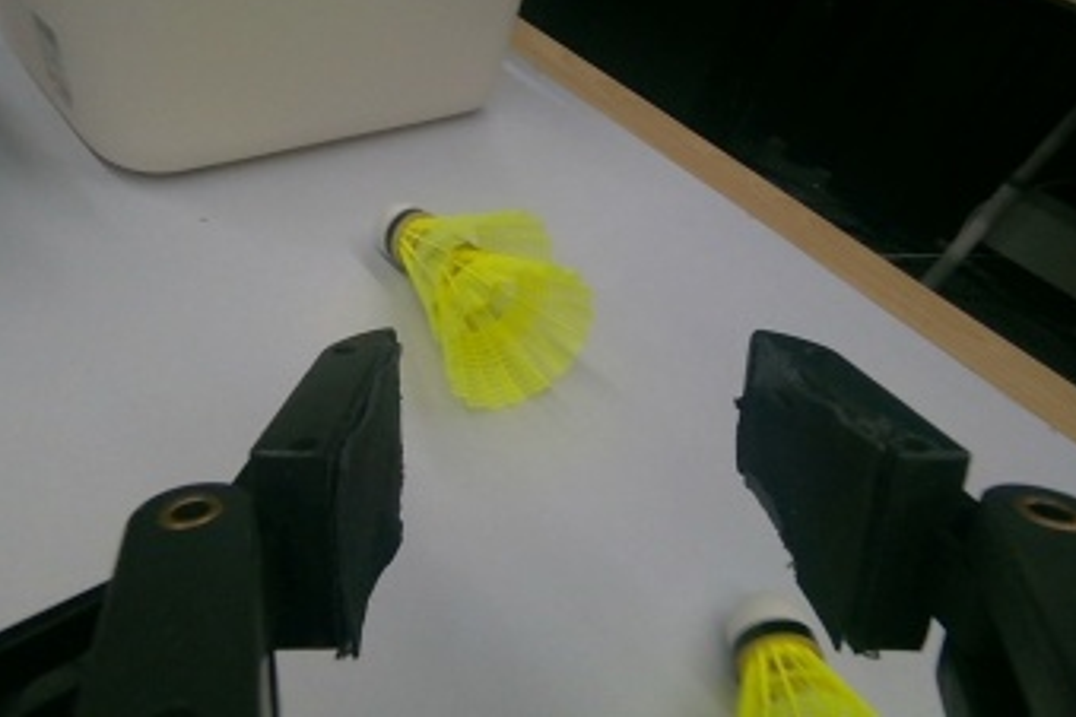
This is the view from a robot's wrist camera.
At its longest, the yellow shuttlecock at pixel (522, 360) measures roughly 7.8 cm.
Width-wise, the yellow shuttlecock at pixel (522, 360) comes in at 5.3 cm.
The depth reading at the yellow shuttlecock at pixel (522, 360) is 28.9 cm.
